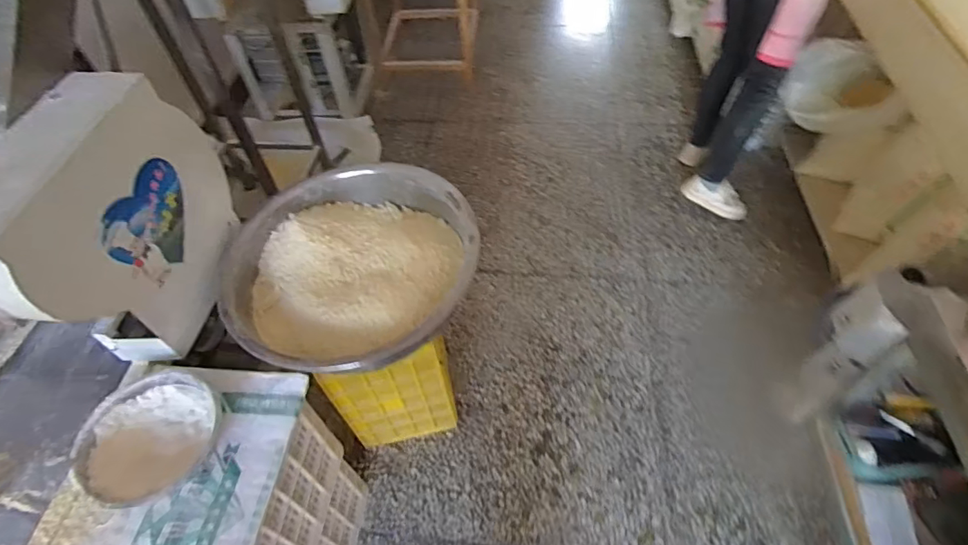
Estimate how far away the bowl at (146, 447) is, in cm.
87.7
